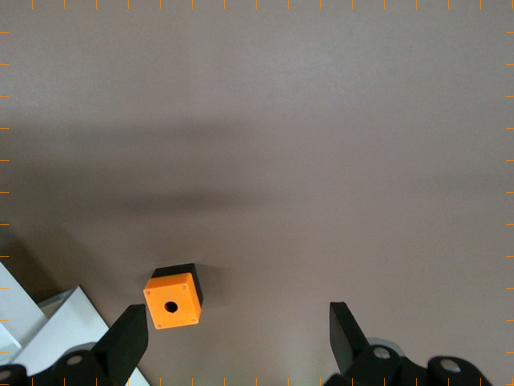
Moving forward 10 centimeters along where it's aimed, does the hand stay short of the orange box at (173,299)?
yes
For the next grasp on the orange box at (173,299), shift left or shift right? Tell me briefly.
The answer is left.
